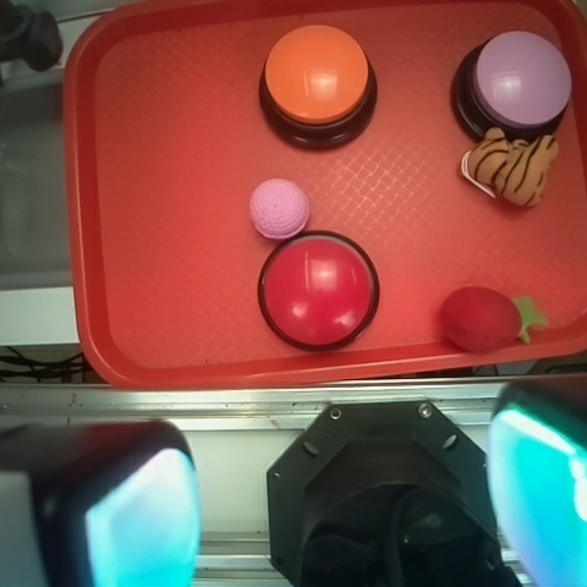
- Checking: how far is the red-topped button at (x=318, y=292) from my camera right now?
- approx. 27.6 cm
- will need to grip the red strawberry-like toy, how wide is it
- approx. 4.3 cm
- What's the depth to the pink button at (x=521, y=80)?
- approx. 28.0 cm
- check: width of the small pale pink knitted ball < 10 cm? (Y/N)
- Y
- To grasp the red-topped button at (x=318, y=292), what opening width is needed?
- approx. 8.5 cm
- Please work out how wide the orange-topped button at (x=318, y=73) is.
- approx. 7.4 cm
